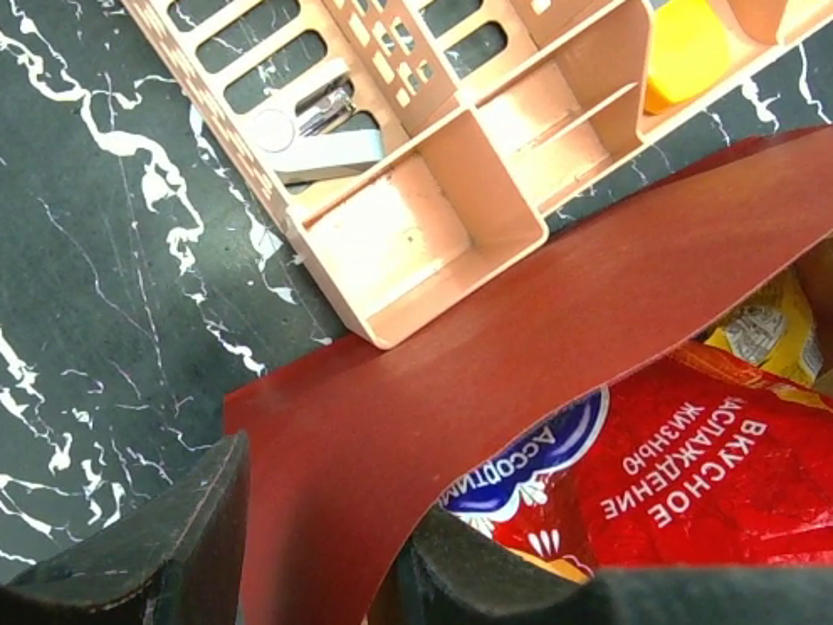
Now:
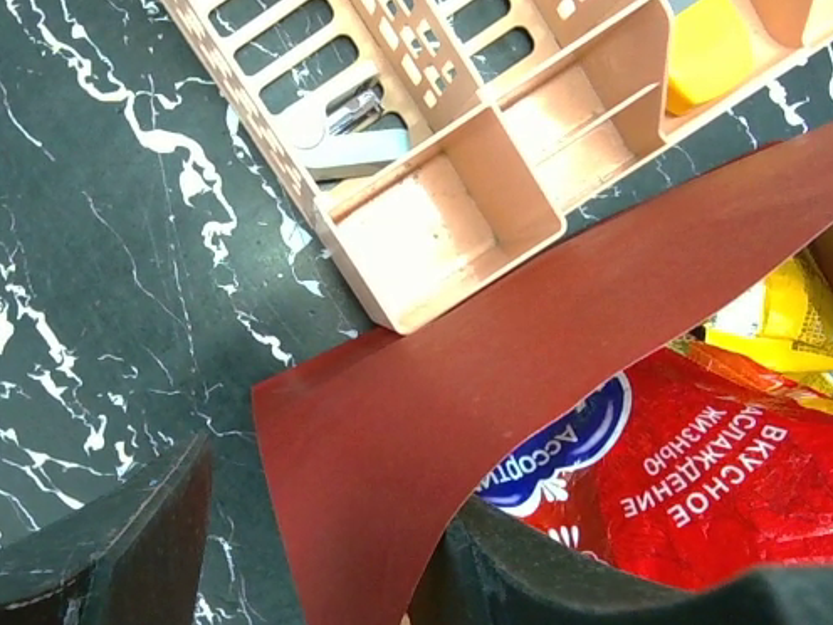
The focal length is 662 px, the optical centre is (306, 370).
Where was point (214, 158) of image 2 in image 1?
[177, 161]
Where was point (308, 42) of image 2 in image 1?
[274, 38]
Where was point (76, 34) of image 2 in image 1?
[25, 29]
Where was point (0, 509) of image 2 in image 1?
out of view
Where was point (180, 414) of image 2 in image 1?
[150, 429]
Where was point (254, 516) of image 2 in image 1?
hidden
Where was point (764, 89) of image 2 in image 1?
[739, 87]
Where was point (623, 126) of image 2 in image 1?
[600, 125]
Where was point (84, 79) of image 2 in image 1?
[36, 78]
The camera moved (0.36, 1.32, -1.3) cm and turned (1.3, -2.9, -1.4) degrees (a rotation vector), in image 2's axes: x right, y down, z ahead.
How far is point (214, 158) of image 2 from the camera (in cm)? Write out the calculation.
Same point in image 1: (177, 161)
Lens distortion: small
Corrected for the turn = (177, 161) rotated by (-1.3, 2.9, 1.4) degrees = (217, 176)
Disparity in y = 176 - 158 = 18 px
Pixels from centre = 176 - 370 = -194 px
Depth = (focal length * move down - pixels from centre * move ahead) / disparity = (662 * 1.32 - (-194) * (-1.3)) / 18 = (873.84 - 252.2) / 18 = 621.64 / 18 = 34.5 cm
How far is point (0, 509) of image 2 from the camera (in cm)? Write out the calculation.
Same point in image 1: out of view, so can't triangulate
Estimated depth ≈ 37.3 cm
